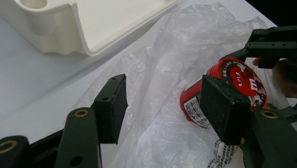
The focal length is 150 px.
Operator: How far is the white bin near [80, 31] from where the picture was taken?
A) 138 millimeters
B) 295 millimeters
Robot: A) 138 millimeters
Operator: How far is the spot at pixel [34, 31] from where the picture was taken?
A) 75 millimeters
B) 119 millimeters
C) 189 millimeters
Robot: B) 119 millimeters
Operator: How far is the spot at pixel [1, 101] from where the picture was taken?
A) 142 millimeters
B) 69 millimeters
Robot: A) 142 millimeters
